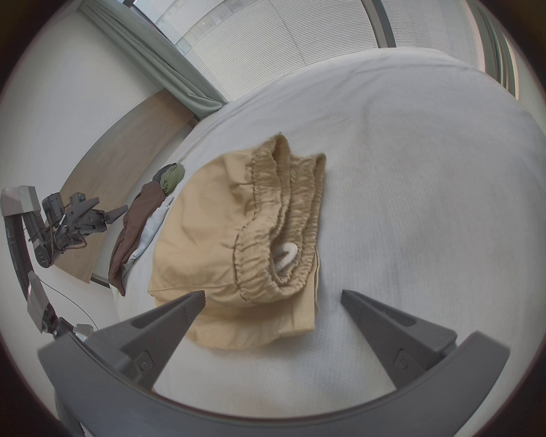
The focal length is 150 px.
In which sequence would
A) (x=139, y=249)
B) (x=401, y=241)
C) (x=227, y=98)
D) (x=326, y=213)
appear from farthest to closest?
1. (x=227, y=98)
2. (x=139, y=249)
3. (x=326, y=213)
4. (x=401, y=241)

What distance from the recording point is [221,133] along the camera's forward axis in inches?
18.01

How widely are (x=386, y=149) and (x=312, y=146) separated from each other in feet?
0.30

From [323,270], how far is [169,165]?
0.66 meters

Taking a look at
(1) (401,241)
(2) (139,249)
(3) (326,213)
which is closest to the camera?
(1) (401,241)

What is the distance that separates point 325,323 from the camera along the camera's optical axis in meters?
0.08

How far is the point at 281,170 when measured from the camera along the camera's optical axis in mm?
141

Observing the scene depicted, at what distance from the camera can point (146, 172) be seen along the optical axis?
2.634ft

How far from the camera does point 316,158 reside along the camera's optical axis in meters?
0.14

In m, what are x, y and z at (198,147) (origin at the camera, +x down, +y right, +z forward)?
(-0.286, -0.295, 0.520)

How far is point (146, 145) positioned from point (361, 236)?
1278 mm

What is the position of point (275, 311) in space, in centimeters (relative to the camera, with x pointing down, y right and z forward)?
(6.7, 0.2, 9.7)

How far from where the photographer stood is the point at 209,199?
0.635 ft

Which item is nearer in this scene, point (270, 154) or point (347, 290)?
point (347, 290)

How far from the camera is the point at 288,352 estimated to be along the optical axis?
8.3cm

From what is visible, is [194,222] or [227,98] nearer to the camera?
[194,222]

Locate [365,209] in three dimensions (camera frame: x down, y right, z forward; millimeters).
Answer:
(-8, 76, 108)

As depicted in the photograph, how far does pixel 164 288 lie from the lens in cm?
12.9

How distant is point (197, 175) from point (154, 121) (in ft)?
3.76

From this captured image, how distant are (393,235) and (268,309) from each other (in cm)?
10.7

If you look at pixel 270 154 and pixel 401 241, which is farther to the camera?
pixel 270 154

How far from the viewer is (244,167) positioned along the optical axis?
161mm

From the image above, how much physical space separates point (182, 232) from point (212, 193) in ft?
0.22
